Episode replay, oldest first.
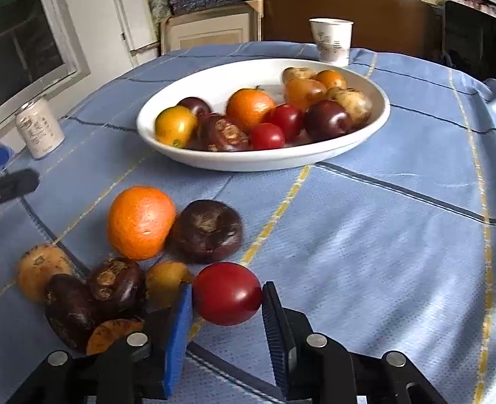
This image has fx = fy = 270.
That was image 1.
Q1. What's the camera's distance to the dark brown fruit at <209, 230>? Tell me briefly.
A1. The dark brown fruit at <209, 230> sits about 6.1 inches away.

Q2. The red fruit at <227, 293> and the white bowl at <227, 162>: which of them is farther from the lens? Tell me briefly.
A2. The white bowl is further away.

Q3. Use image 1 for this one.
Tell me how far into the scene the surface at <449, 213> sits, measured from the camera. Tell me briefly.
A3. I'd say 6.4 inches.

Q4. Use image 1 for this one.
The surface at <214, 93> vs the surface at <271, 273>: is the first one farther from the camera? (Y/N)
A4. Y.

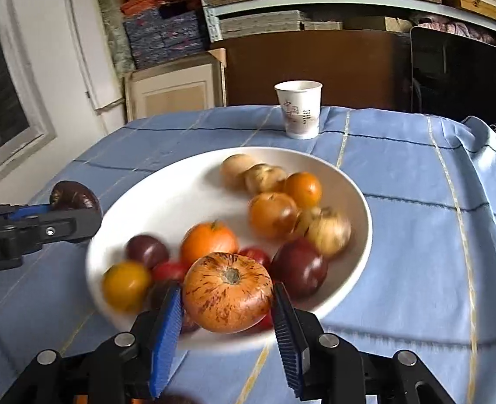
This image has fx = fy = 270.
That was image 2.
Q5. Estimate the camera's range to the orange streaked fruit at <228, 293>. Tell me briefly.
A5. 4.1 inches from the camera.

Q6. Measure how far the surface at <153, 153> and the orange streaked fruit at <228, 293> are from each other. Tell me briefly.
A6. 16.3 inches

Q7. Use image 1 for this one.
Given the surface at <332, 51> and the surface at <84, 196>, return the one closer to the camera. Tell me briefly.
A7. Going with the surface at <84, 196>.

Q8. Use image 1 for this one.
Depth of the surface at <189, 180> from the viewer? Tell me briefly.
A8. Around 8.8 inches.

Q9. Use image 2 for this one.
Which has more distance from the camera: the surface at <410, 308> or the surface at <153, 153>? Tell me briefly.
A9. The surface at <153, 153> is the farther one.

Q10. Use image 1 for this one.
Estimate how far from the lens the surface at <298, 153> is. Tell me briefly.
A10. Depth: 6.7 inches.

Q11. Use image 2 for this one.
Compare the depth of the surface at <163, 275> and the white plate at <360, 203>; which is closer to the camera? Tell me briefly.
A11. The surface at <163, 275> is nearer.

